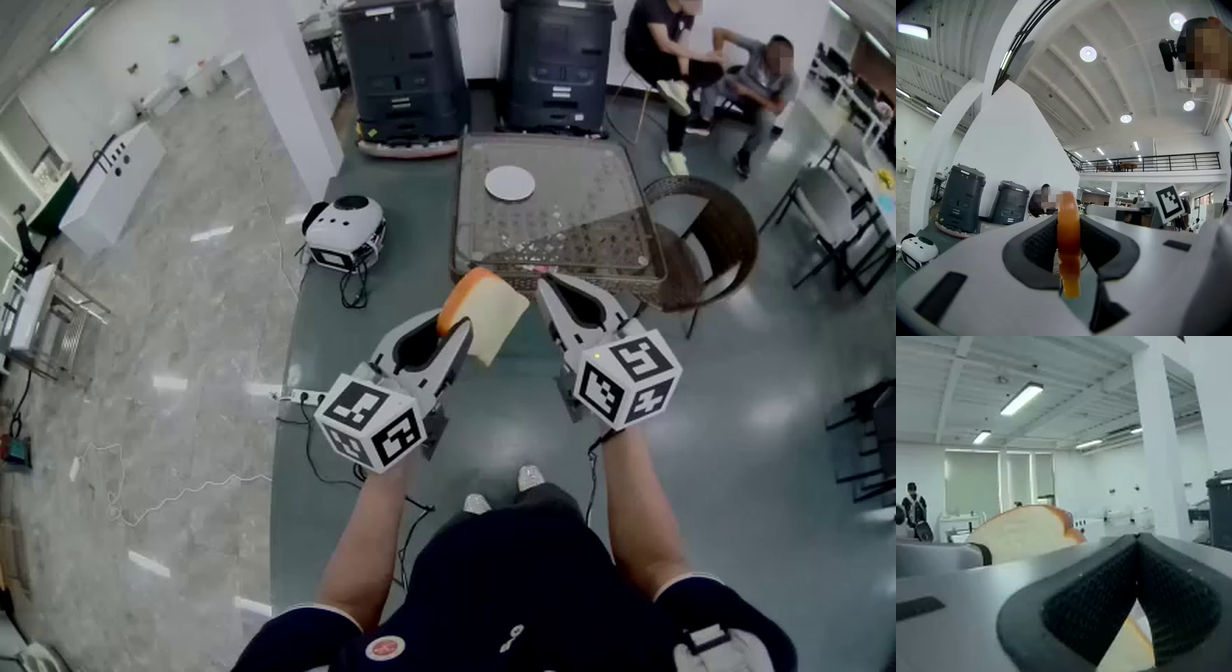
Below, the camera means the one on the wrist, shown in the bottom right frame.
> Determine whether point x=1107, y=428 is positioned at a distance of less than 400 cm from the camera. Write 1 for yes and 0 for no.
0
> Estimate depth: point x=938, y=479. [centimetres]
570.7
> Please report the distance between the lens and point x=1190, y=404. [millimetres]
3613
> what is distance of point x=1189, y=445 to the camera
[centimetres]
450.3
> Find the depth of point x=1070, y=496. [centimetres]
662.9
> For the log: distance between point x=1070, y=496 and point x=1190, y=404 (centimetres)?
418.3
